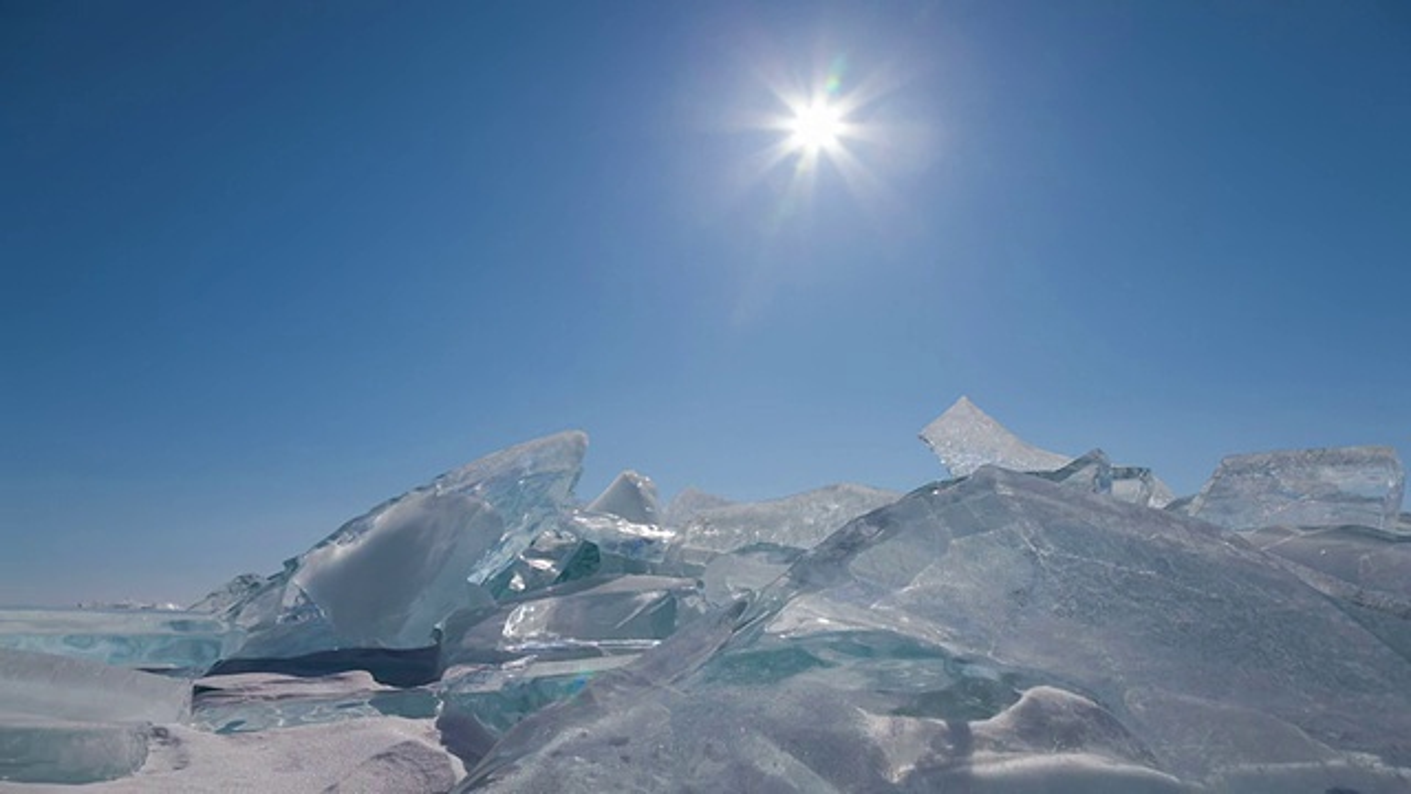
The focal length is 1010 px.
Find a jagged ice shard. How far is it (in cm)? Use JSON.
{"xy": [1306, 488], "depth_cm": 388.2}
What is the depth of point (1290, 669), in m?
2.138
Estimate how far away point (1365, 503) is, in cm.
374.3
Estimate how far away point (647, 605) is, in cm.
364.2
